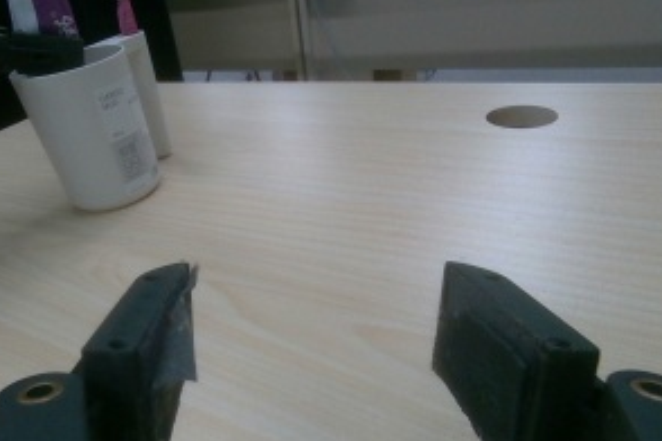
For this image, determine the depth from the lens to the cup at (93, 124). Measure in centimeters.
31.3 centimeters

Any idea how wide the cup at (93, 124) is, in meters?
0.069 meters

